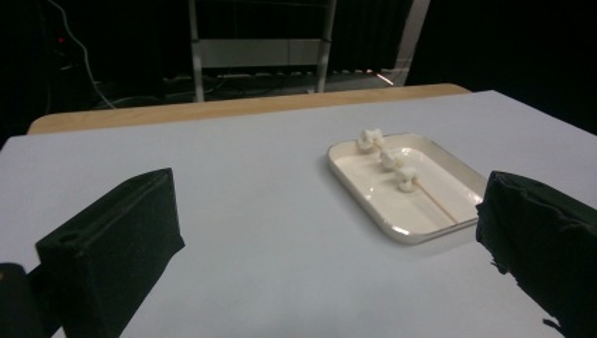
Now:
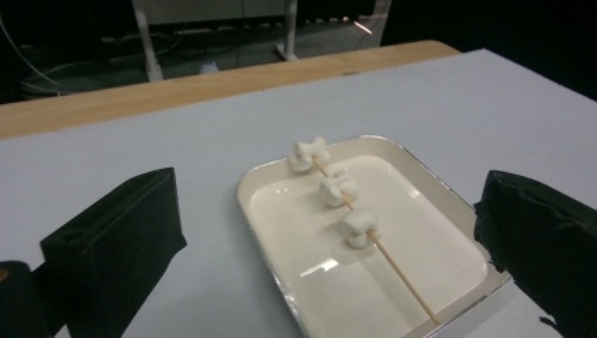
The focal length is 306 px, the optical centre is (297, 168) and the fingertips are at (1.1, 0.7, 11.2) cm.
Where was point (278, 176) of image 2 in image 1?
[349, 152]
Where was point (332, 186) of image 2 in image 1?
[389, 154]
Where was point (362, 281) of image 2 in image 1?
[410, 208]
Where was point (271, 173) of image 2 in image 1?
[345, 149]
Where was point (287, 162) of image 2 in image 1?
[356, 143]
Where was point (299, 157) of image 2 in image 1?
[364, 139]
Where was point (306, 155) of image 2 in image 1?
[369, 138]
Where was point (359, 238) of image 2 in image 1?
[407, 184]
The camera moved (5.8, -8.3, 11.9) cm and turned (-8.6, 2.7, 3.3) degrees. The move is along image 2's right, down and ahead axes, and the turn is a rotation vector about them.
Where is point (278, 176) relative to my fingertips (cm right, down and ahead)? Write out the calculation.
In image 1: (349, 152)
Lens distortion: small
With the camera's turn undone = (349, 152) rotated by (8.6, -2.7, -3.3) degrees = (333, 103)
Parallax in y = 103 - 176 = -73 px
Pixels from centre = 103 - 168 = -65 px
Depth = (focal length · move down - pixels from centre · move ahead) / parallax = (306 · (-8.3) - (-65) · 11.9) / (-73) = (-2539.8 - (-773.5)) / (-73) = -1766.3 / (-73) = 24.2 cm
Right of the camera = (x - centre x) · depth / focal length = (278 - 297) · 24.2 / 306 = -1.5 cm
Down from the camera = (y - centre y) · depth / focal length = (176 - 168) · 24.2 / 306 = 0.6 cm
From the fingertips = (right, down, depth) - fingertips = (-1.5, 0.6, 24.2) - (1.1, 0.7, 11.2) = (-2.6, -0.1, 13.0) cm
If I closed now, would that point be between the fingertips? no
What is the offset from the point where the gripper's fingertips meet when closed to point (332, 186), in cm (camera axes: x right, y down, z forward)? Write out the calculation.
In image 1: (389, 154)
Lens distortion: small
With the camera's turn undone = (389, 154) rotated by (8.6, -2.7, -3.3) degrees = (373, 103)
Parallax in y = 103 - 186 = -83 px
Pixels from centre = 103 - 168 = -65 px
Depth = (focal length · move down - pixels from centre · move ahead) / parallax = (306 · (-8.3) - (-65) · 11.9) / (-83) = (-2539.8 - (-773.5)) / (-83) = -1766.3 / (-83) = 21.3 cm
Right of the camera = (x - centre x) · depth / focal length = (332 - 297) · 21.3 / 306 = 2.4 cm
Down from the camera = (y - centre y) · depth / focal length = (186 - 168) · 21.3 / 306 = 1.3 cm
From the fingertips = (right, down, depth) - fingertips = (2.4, 1.3, 21.3) - (1.1, 0.7, 11.2) = (1.3, 0.6, 10.1) cm
If I closed now, would that point be between the fingertips? no
